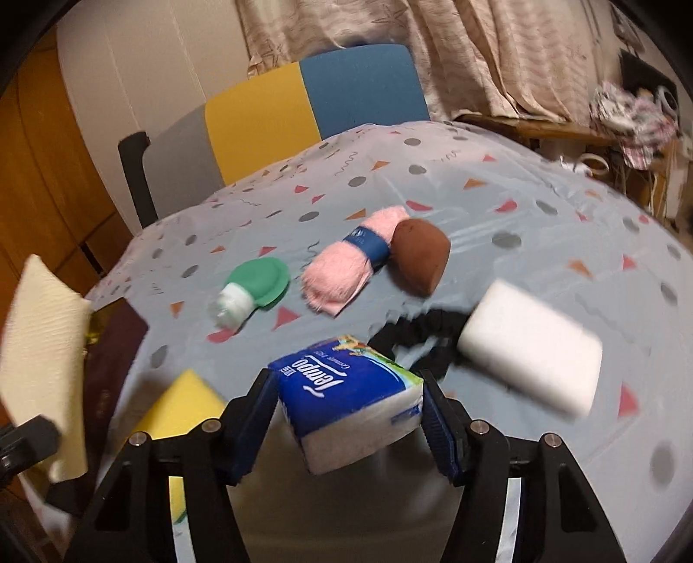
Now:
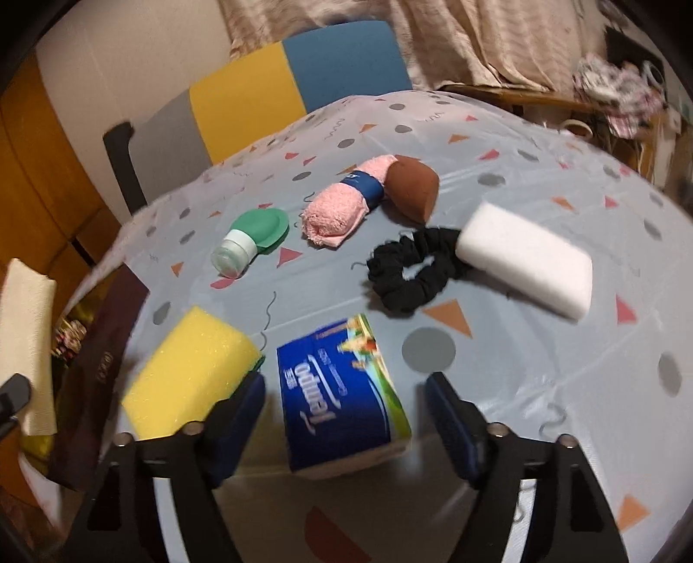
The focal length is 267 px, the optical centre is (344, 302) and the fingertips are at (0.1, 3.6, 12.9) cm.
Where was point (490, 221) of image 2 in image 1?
[499, 309]
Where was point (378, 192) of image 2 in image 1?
[384, 253]
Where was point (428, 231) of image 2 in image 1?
[431, 313]
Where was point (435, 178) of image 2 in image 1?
[446, 244]
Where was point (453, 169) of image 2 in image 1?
[467, 225]
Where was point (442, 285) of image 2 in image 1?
[441, 373]
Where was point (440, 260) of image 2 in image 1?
[441, 347]
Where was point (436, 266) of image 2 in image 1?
[436, 355]
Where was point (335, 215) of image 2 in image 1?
[336, 283]
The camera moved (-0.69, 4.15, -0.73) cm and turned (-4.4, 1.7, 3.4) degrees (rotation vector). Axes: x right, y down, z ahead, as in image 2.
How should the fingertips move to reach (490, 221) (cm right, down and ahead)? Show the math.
Match in image 1: (499, 309)
Lens distortion: too large to triangulate
Estimated depth ≈ 15.3 cm
Right of the camera ≈ 9.7 cm
Down from the camera ≈ -5.4 cm
From the fingertips = (right, down, depth) - fingertips = (9.7, -5.4, 15.3) - (0.1, 3.6, 12.9) = (9.6, -9.0, 2.4) cm
If I closed now, would that point be between the fingertips? no
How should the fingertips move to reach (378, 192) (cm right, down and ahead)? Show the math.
Match in image 1: (384, 253)
Lens distortion: too large to triangulate
Estimated depth ≈ 23.7 cm
Right of the camera ≈ 3.3 cm
Down from the camera ≈ -10.4 cm
From the fingertips = (right, down, depth) - fingertips = (3.3, -10.4, 23.7) - (0.1, 3.6, 12.9) = (3.2, -14.0, 10.8) cm
If I closed now, would that point be between the fingertips? no
